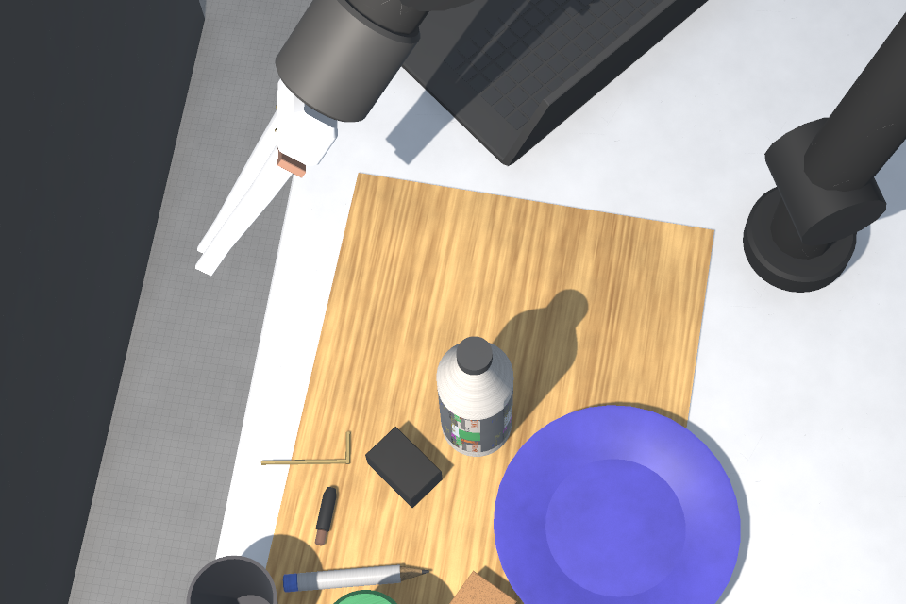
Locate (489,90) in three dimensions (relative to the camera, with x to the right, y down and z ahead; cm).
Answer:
(3.7, -21.7, 158.6)

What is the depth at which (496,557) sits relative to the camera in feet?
4.663

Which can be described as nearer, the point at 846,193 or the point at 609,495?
the point at 846,193

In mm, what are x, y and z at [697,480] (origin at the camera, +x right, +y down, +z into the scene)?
(226, 165, 1431)

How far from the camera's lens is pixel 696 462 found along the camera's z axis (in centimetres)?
143.4

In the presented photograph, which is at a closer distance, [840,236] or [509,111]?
[840,236]

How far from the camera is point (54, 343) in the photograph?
6.393ft

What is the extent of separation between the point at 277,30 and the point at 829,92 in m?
1.126

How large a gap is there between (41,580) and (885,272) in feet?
3.777

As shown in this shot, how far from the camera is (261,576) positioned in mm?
1334

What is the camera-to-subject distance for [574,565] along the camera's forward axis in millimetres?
1413

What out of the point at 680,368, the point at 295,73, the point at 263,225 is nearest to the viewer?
the point at 295,73

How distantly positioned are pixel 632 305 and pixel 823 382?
0.195m

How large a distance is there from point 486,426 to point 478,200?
0.281 metres

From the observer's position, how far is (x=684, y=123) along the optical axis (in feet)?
5.188

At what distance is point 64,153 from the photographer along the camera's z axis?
189.7cm

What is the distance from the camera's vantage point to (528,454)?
56.65 inches
